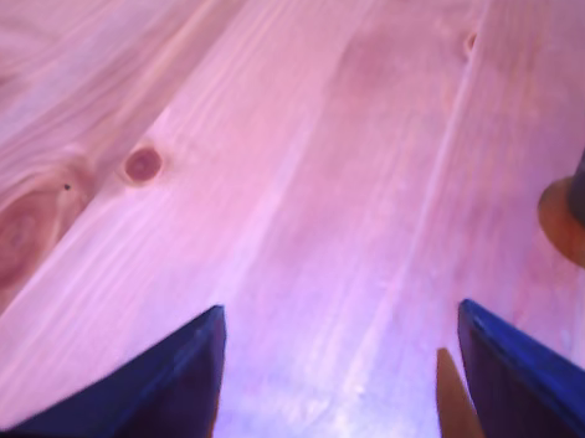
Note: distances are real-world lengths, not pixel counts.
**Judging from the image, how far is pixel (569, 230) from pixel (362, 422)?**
8.5 cm

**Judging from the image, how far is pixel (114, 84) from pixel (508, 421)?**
16.3 cm

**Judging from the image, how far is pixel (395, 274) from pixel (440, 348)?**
2.3 cm

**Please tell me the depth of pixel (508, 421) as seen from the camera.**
10.3 cm

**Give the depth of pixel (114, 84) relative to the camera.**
19.9 cm

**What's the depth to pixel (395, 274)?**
15.6 cm

